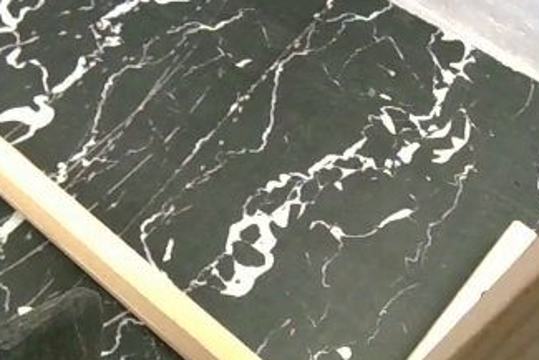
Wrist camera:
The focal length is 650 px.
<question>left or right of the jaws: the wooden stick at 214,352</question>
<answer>left</answer>
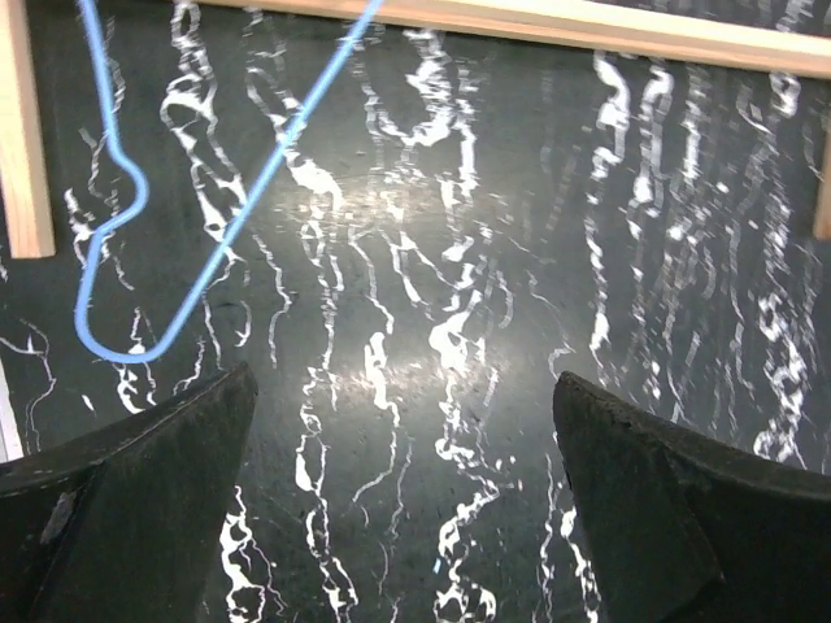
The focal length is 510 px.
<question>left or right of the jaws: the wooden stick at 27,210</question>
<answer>left</answer>
